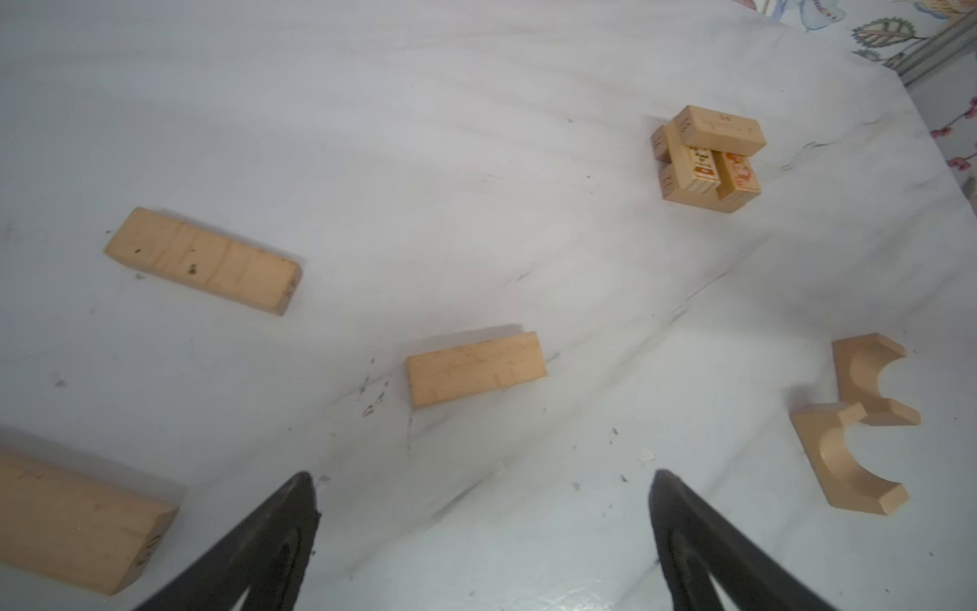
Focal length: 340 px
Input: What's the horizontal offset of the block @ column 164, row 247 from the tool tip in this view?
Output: left by 15 centimeters
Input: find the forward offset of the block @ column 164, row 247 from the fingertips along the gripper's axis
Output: ~9 centimeters
